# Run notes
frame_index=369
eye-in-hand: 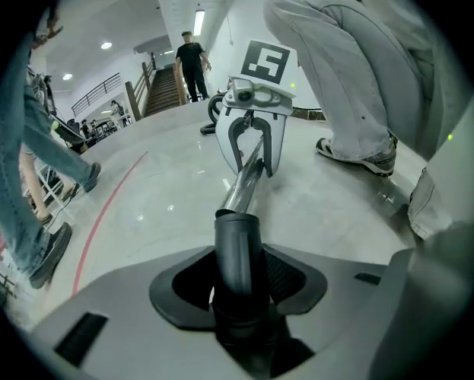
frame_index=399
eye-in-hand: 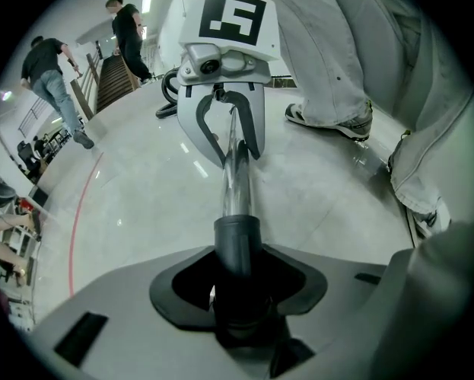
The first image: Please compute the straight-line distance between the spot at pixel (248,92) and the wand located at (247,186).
approximately 4.9 inches
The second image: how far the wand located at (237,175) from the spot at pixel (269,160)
approximately 4.8 inches
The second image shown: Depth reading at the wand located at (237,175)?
approximately 4.9 inches
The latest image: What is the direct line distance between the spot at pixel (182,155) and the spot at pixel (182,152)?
approximately 0.6 inches
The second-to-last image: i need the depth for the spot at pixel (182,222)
approximately 7.9 inches
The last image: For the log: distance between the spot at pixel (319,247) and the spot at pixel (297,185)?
approximately 3.9 inches
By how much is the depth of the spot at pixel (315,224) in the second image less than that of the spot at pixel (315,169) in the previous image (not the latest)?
6.0 inches
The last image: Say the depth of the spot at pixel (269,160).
approximately 8.6 inches
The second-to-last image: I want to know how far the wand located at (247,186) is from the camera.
approximately 5.6 inches
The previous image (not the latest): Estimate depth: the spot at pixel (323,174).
approximately 10.5 inches
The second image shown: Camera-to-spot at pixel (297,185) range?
approximately 7.0 inches
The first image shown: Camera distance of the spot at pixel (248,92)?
approximately 4.8 inches
